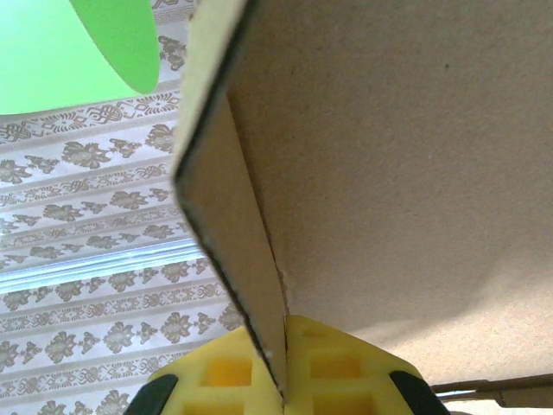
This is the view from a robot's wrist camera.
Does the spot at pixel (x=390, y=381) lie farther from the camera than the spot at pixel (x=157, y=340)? no
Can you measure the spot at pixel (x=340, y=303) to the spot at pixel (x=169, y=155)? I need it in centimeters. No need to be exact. around 50 cm
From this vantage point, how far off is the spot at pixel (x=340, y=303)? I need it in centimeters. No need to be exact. around 12 cm
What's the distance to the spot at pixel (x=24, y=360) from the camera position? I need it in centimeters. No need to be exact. around 77 cm
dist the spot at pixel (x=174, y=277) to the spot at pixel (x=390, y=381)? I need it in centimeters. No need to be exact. around 82 cm
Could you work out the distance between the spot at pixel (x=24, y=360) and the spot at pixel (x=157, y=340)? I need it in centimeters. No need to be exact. around 32 cm
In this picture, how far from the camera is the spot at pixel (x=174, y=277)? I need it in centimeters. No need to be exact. around 82 cm
